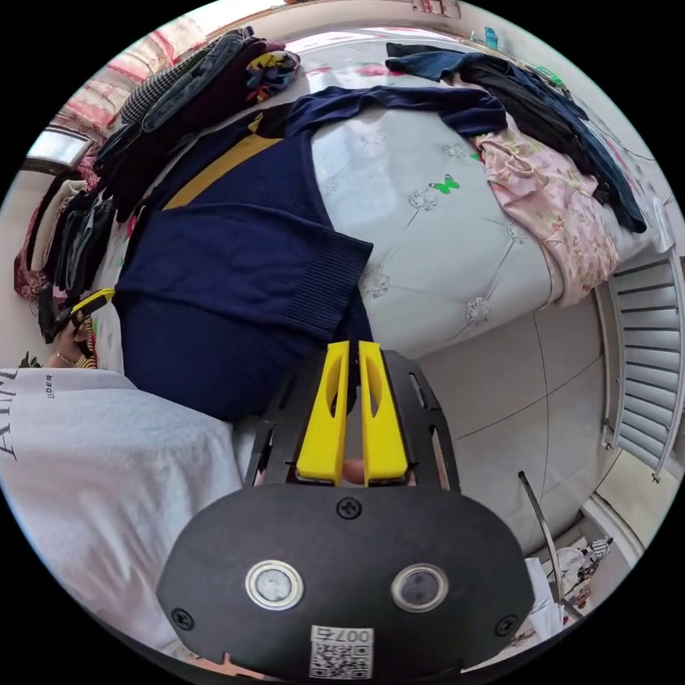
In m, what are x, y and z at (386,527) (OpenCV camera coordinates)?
(0.011, 0.046, 0.038)

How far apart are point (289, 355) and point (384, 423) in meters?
0.144

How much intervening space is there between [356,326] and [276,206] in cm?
16.9

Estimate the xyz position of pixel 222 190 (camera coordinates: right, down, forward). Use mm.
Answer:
(-174, -226, 223)

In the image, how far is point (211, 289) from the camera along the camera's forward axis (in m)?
0.203

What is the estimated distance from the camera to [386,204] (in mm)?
182

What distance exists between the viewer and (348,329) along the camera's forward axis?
189mm

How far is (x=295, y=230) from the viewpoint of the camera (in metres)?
0.195

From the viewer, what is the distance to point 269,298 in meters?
0.197

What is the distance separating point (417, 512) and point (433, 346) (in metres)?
0.173

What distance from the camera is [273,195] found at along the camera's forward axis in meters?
0.204

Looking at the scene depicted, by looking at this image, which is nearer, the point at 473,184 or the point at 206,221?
the point at 473,184

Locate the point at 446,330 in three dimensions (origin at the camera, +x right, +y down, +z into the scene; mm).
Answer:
(100, -12, 184)

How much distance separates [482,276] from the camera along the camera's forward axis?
166 millimetres

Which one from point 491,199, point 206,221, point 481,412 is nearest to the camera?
point 491,199

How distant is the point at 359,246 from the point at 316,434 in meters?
0.166

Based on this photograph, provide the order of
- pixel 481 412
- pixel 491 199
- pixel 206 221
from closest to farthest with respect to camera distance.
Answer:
pixel 491 199 → pixel 206 221 → pixel 481 412

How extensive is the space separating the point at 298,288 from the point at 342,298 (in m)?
0.045

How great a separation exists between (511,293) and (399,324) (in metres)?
0.125

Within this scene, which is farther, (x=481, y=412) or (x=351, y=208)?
(x=481, y=412)

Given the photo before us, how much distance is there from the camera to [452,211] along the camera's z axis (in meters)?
0.168

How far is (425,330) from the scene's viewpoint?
0.184m
